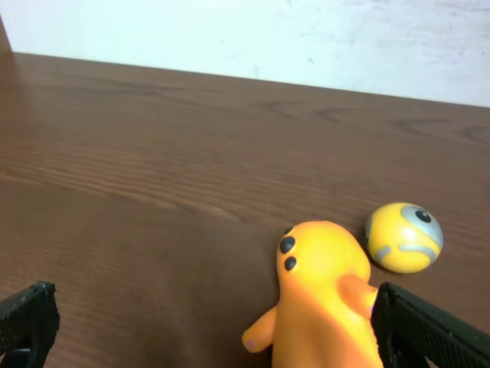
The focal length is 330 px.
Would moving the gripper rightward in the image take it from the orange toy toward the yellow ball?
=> yes
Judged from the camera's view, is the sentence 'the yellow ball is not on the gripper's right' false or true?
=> false
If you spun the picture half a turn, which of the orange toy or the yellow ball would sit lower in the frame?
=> the yellow ball
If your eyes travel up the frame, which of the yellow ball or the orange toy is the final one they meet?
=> the yellow ball
